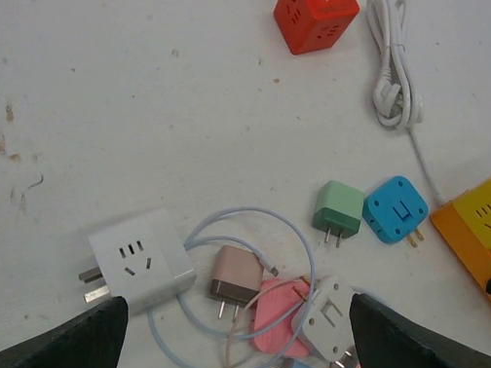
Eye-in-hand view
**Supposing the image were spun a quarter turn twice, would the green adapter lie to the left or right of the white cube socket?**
Left

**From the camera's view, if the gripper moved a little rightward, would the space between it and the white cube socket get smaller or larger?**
Larger

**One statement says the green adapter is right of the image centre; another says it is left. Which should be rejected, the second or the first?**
The second

